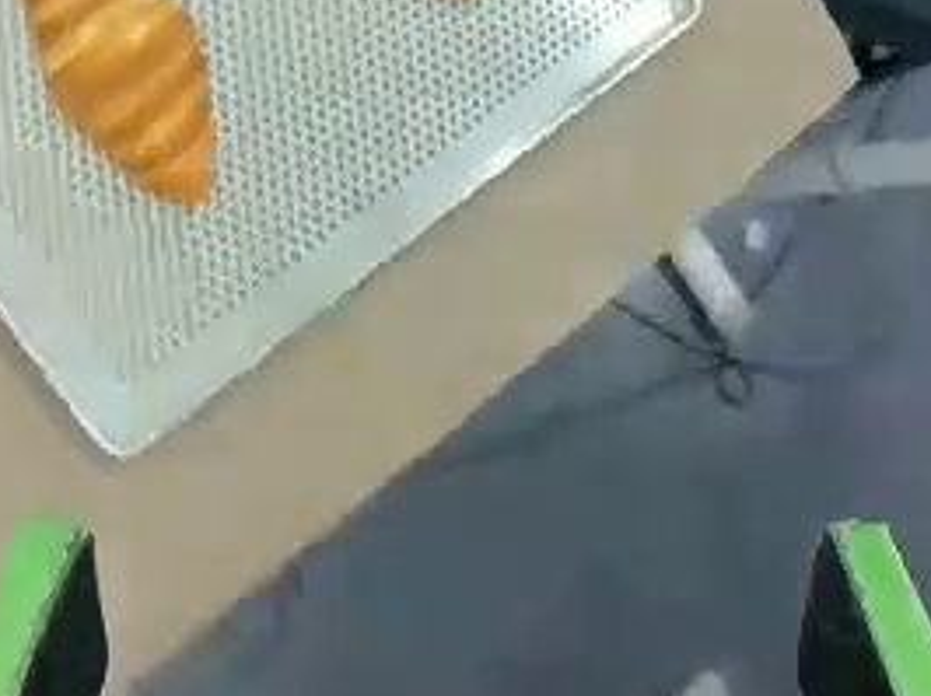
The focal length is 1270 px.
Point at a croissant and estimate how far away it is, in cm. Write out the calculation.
Position in the image: (117, 43)
Edges: (47, 84), (200, 46)
Size in the image = sqrt((200 - 47)^2 + (84 - 46)^2) = 158 px
True size: about 7.2 cm
Depth = focal length * true size / size in the image = 1270 * 7.2 / 158 = 57.9 cm
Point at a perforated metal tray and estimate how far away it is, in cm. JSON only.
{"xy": [379, 96], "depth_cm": 64.1}
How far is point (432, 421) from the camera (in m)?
0.65
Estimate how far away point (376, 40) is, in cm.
64.2
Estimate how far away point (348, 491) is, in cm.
62.6
